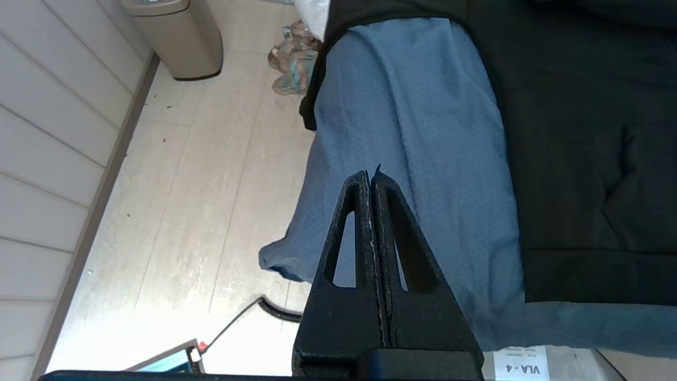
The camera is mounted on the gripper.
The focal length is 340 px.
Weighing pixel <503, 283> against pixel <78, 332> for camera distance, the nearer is pixel <503, 283>.
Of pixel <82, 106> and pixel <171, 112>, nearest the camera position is pixel <82, 106>.
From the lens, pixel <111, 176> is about 41.7 inches away.
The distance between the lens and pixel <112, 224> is 40.8 inches.
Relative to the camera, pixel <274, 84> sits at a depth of 46.5 inches.
